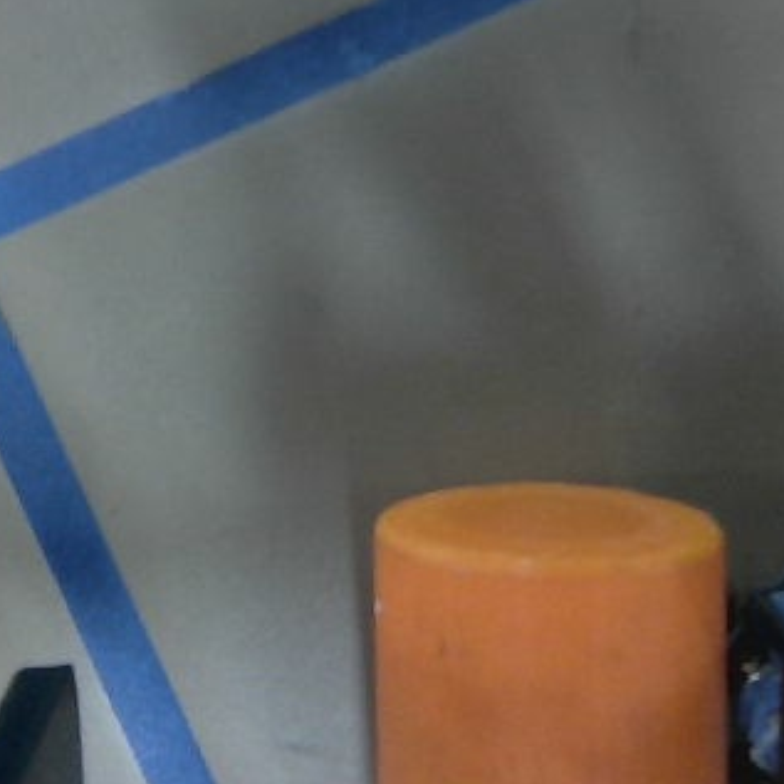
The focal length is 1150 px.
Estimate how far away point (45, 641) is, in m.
0.182
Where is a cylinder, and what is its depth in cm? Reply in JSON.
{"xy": [547, 612], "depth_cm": 13.5}
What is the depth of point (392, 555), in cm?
14.7
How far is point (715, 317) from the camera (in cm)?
17.6
